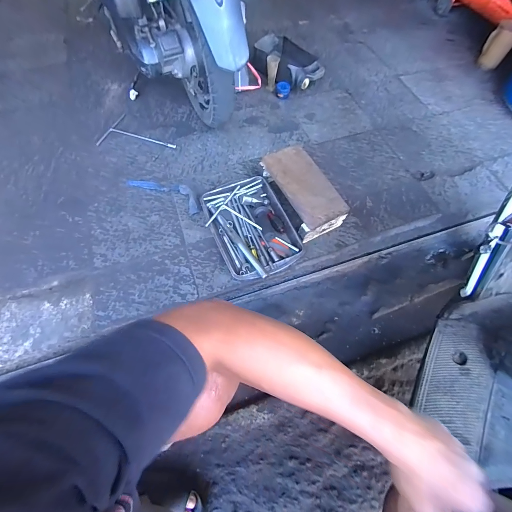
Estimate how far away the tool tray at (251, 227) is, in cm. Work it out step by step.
Edges: (230, 184), (274, 273)
Physical span ≈ 32.9 cm
Apparent span = √((274 - 230)² + (273 - 184)²) = 99 px
Focal length ≈ 270 px
Distance from the camera = focal length · physical span / apparent span = 270 · 32.9 / 99 = 89.7 cm
